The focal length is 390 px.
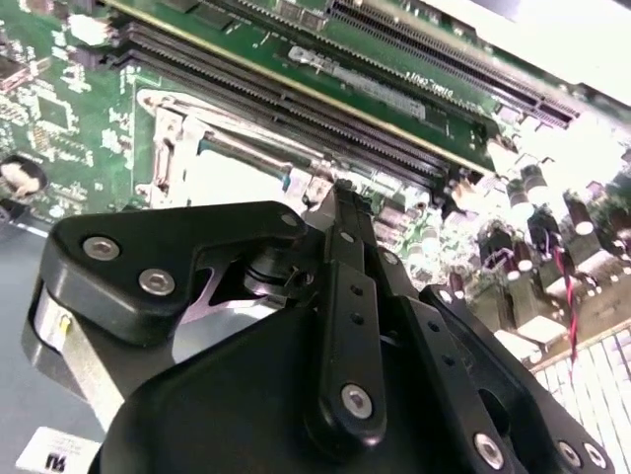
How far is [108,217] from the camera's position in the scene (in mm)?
80

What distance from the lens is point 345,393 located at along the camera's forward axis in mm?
63

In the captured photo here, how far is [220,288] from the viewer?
10.4 cm

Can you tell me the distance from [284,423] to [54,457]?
0.175 metres

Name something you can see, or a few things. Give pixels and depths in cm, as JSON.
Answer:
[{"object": "black linkage", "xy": [345, 297], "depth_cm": 8.6}]

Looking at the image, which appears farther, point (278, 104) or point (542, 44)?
point (278, 104)

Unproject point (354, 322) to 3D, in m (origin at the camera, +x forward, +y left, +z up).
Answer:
(0.080, -0.008, -0.018)

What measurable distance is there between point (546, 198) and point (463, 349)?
0.085m

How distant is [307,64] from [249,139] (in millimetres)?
53

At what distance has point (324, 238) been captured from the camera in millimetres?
123

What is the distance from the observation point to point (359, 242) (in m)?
0.123

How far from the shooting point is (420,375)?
3.10 inches

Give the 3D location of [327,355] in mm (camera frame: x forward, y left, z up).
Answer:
(68, -2, -21)

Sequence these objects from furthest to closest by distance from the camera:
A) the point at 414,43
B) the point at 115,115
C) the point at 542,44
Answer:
the point at 115,115 → the point at 414,43 → the point at 542,44

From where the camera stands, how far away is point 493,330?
0.610 feet

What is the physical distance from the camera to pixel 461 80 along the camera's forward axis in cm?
13.4

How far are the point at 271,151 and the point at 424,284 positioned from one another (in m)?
0.109

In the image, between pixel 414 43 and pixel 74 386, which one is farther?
pixel 414 43
